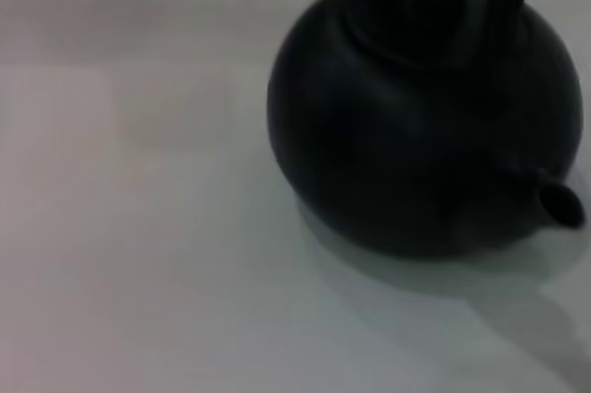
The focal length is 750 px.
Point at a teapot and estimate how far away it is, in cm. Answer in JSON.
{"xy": [420, 131], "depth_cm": 25.9}
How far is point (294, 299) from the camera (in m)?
0.300
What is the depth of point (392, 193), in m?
0.270
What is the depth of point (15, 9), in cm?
42.2
